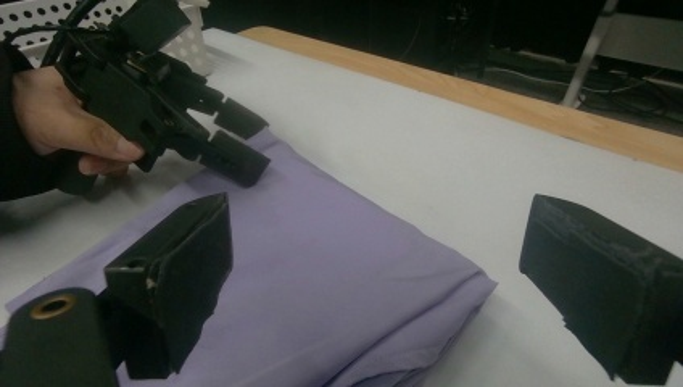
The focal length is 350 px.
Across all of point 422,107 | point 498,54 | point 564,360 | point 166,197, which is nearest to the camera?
point 564,360

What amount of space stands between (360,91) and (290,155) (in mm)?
148

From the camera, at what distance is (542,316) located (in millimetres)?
189

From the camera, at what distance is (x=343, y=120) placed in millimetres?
349

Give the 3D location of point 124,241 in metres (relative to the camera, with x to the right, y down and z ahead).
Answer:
(-0.148, 0.033, 0.239)

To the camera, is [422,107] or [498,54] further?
[498,54]

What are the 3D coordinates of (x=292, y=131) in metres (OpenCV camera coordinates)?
(-0.046, -0.059, 0.336)

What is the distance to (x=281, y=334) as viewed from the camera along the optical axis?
0.18 meters

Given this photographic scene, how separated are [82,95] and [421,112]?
27.6 cm

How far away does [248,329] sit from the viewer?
184 millimetres

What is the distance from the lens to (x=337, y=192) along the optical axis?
9.96 inches

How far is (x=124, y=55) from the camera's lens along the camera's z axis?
8.51 inches

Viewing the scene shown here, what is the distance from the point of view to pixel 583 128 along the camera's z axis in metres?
0.35

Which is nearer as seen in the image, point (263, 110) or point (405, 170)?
point (405, 170)

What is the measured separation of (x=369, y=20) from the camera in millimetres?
1459

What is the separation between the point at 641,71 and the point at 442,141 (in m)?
1.88

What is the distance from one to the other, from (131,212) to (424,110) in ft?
0.91
